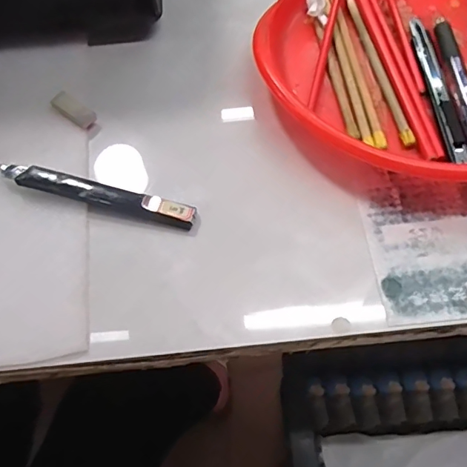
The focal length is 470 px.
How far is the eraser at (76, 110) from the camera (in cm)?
35.0
